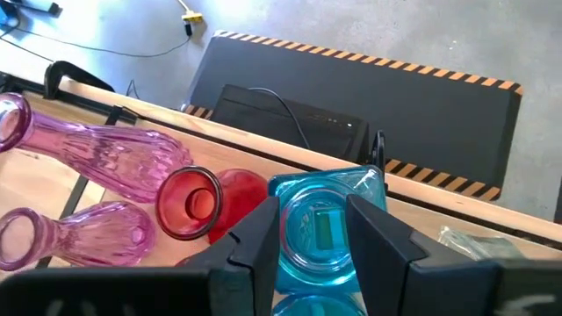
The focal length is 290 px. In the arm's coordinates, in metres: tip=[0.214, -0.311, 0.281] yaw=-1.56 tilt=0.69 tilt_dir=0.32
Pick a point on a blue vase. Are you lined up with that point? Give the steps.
Blue vase: at (317, 270)
Going straight down, the gripper lands at: (321, 211)
Gap right in the picture ≈ -0.002 m
Gap up in the picture ≈ -0.025 m
Picture right, in the arm's axes = (cos(yaw), sin(yaw)) = (cos(-1.56), sin(-1.56)) = (0.011, -1.000)
Picture up, in the arm's axes = (-sin(yaw), cos(yaw)) = (1.000, 0.011)
Move = gap right × picture right + gap up × picture up = -0.002 × (0.011, -1.000) + (-0.025) × (1.000, 0.011) = (-0.025, 0.002) m
New position = tip + move = (0.214, -0.311) + (-0.025, 0.002) = (0.189, -0.309) m
Length of the move = √((-0.025)² + 0.002²) = 0.025 m
Lined up (within 0.02 m)? 0.025 ≥ 0.02, so no
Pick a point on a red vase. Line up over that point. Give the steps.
Red vase: at (205, 201)
Going straight down, the gripper lands at: (321, 211)
Gap right in the picture ≈ -0.078 m
Gap up in the picture ≈ 0.012 m
Picture right, in the arm's axes = (cos(yaw), sin(yaw)) = (cos(-1.56), sin(-1.56)) = (0.011, -1.000)
Picture up, in the arm's axes = (-sin(yaw), cos(yaw)) = (1.000, 0.011)
Move = gap right × picture right + gap up × picture up = -0.078 × (0.011, -1.000) + 0.012 × (1.000, 0.011) = (0.011, 0.078) m
New position = tip + move = (0.214, -0.311) + (0.011, 0.078) = (0.225, -0.233) m
Length of the move = √(0.011² + 0.078²) = 0.079 m
Lined up to begin with (within 0.02 m)? 0.079 ≥ 0.02, so no
